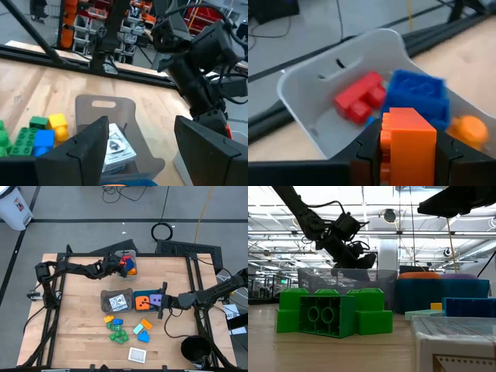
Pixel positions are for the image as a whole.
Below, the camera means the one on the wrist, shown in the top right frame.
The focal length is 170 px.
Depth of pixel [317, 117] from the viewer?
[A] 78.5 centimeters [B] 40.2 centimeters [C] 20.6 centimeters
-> C
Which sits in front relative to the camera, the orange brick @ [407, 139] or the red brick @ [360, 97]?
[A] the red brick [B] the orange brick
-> B
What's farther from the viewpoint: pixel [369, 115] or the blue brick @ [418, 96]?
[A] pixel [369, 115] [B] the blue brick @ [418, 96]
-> A
